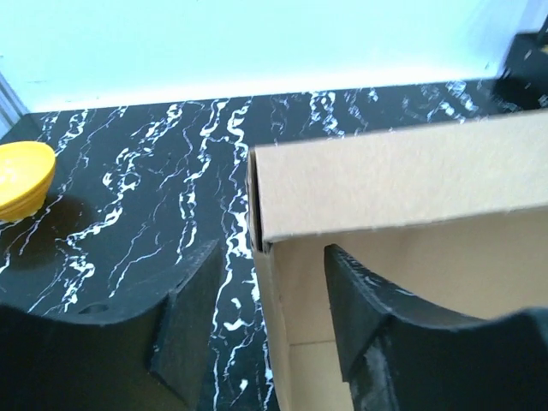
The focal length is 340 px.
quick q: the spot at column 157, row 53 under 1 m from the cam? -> Yep
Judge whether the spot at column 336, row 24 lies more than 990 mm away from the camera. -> Nope
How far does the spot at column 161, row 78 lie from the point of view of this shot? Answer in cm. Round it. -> 56 cm
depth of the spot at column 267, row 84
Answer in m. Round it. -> 0.56 m
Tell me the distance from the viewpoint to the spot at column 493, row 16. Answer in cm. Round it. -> 50 cm
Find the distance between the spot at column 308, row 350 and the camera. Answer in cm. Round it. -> 26 cm
